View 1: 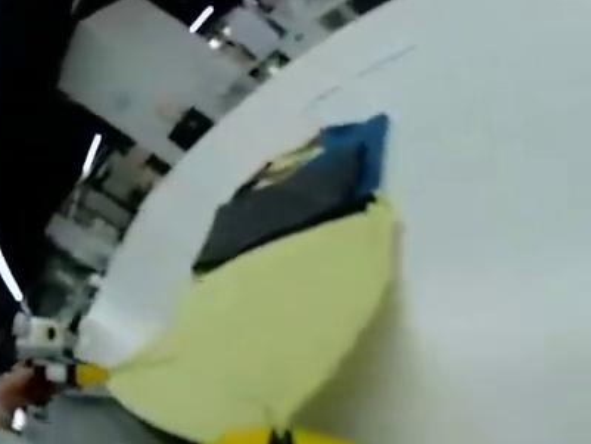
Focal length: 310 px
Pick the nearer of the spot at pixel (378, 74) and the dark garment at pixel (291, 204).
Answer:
dark garment at pixel (291, 204)
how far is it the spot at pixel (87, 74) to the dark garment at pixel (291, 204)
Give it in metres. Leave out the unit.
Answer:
3.476
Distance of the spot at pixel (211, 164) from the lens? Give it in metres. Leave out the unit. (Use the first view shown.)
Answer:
0.951
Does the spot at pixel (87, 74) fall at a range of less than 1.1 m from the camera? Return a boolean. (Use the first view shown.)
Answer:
False
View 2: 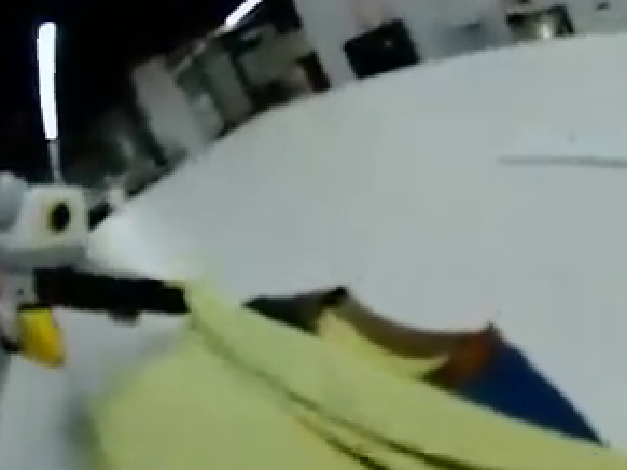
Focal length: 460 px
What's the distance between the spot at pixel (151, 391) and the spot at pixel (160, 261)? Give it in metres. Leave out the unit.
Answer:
0.332
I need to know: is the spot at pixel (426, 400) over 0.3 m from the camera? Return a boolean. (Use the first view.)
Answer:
False
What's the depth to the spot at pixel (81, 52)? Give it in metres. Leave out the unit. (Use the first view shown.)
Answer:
2.311
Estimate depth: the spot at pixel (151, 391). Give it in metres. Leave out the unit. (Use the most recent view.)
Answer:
0.309
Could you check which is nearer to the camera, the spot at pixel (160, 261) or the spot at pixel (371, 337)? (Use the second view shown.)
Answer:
spot at pixel (371, 337)
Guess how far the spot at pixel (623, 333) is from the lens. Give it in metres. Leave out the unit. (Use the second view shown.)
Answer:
0.157
